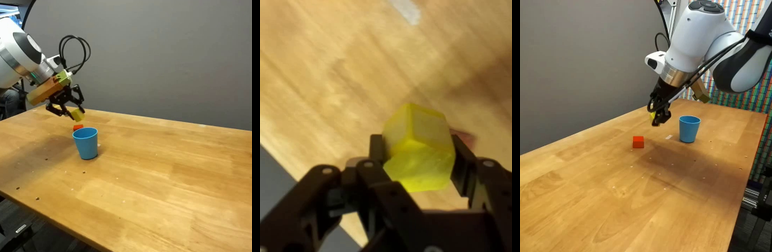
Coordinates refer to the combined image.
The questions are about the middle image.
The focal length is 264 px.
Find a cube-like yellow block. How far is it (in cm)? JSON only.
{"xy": [419, 149], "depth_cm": 14.0}
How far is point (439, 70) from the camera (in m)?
0.232
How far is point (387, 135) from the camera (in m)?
0.167
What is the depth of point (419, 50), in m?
0.231
